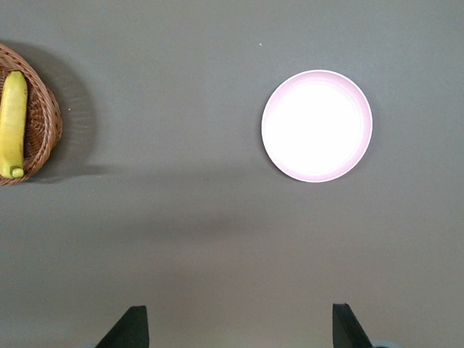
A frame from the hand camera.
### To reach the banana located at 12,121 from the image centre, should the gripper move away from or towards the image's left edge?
towards

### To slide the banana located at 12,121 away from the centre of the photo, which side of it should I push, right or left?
right

